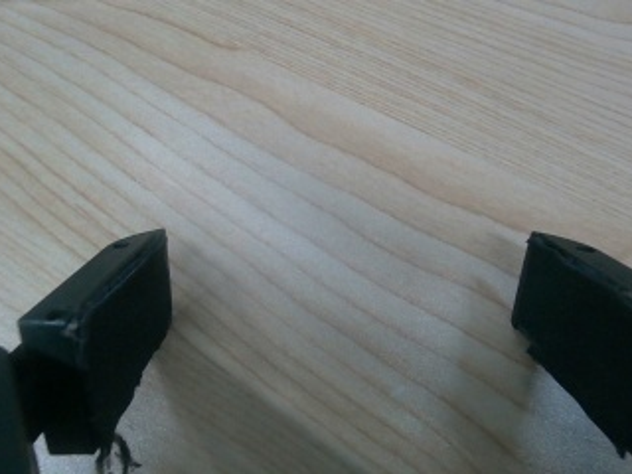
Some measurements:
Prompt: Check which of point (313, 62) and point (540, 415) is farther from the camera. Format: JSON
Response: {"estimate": "point (313, 62)"}

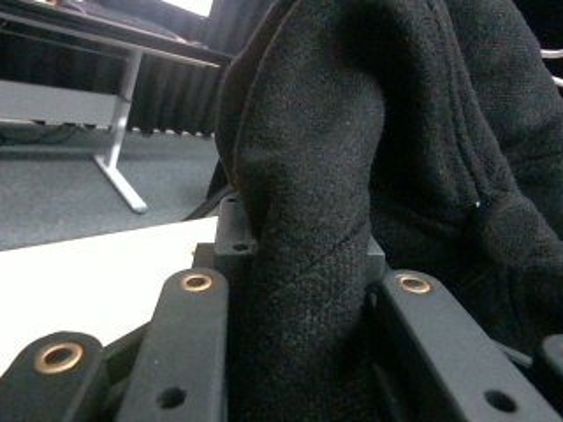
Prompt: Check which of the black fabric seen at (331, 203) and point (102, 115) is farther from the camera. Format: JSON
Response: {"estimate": "point (102, 115)"}

